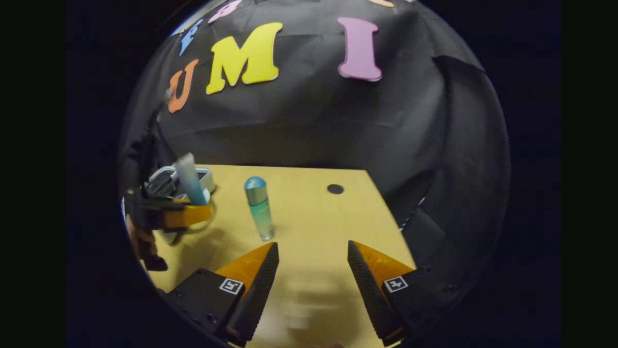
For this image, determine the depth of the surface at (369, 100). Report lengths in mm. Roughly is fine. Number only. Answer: 456
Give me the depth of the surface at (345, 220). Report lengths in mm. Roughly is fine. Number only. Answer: 347
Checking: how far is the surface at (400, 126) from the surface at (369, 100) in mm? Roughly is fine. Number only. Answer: 155
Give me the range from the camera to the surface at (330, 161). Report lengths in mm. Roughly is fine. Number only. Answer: 583
